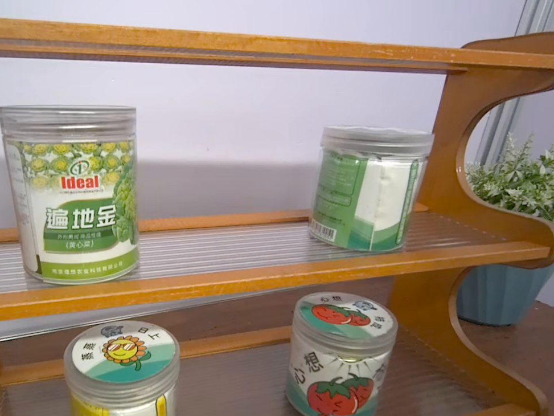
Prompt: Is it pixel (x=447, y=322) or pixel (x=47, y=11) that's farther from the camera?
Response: Pixel (x=447, y=322)

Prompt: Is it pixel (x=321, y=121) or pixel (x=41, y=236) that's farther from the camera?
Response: Pixel (x=321, y=121)

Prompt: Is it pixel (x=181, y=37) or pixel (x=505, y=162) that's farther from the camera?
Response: Pixel (x=505, y=162)

